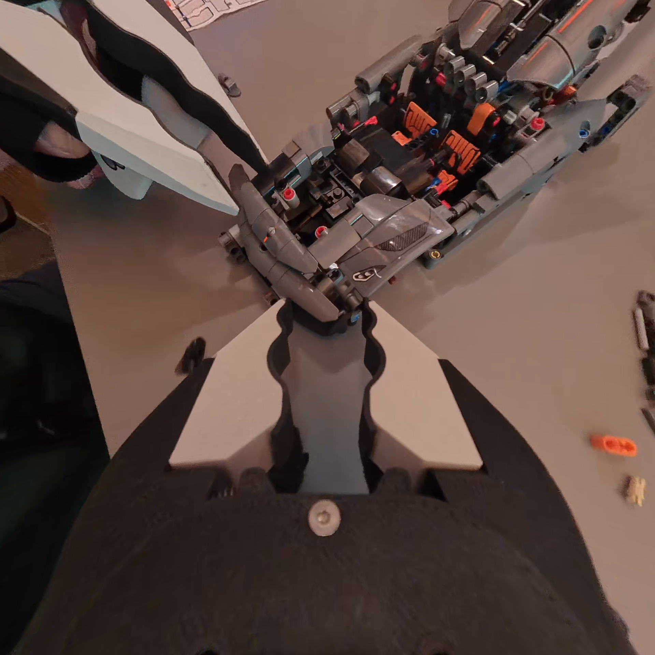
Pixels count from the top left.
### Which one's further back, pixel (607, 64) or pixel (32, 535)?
The farther one is pixel (32, 535).

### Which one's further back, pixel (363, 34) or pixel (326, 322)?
The farther one is pixel (363, 34).

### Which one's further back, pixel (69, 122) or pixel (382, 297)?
The farther one is pixel (382, 297).

